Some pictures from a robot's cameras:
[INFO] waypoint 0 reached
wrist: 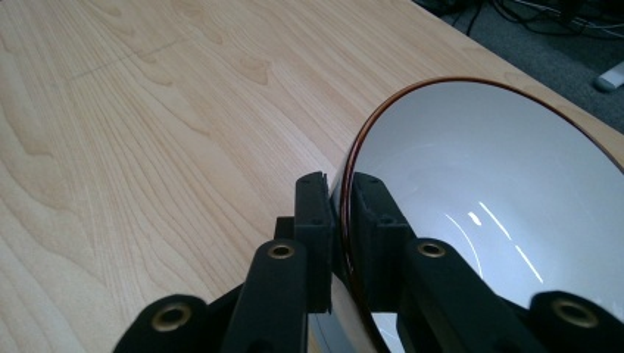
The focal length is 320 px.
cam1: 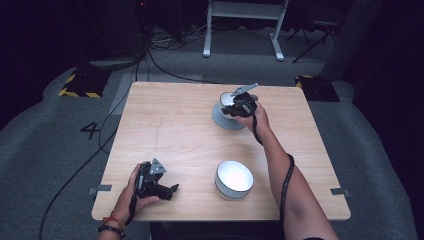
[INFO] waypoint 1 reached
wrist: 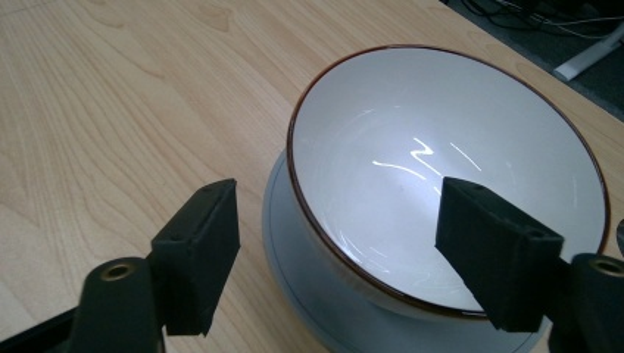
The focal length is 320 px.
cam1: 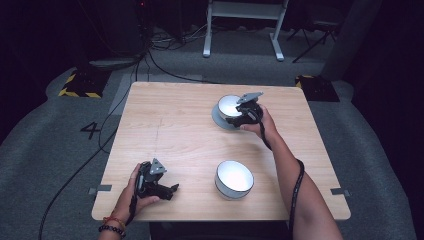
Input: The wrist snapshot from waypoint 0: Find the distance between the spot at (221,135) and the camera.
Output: 0.233 meters
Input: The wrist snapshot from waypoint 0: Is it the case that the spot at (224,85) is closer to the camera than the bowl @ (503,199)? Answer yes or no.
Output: no
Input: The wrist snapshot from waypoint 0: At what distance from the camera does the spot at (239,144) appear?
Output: 0.229 meters
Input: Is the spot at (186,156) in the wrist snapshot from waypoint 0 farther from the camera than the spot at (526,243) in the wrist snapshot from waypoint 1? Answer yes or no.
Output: yes
